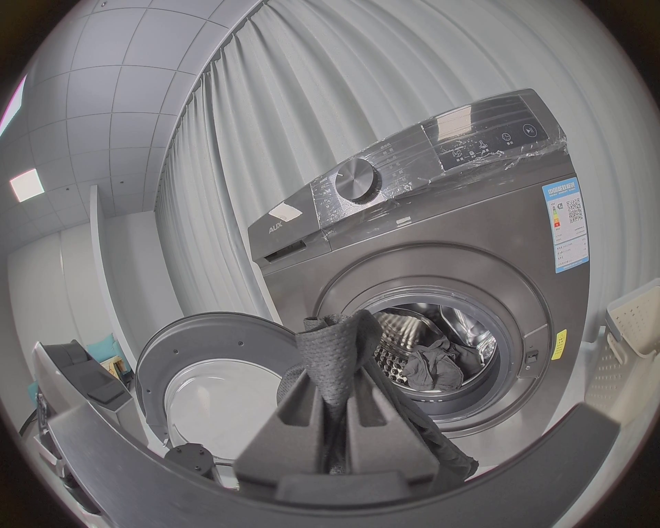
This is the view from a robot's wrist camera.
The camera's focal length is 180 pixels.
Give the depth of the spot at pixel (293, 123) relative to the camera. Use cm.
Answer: 72.2 cm
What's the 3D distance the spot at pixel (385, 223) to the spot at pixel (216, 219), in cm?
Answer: 141.3 cm
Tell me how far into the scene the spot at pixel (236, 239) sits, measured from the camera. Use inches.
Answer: 44.3 in
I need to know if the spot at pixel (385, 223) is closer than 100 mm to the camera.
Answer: nope
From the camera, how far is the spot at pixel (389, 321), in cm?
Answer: 61.0 cm
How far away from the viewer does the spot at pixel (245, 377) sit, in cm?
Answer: 28.0 cm
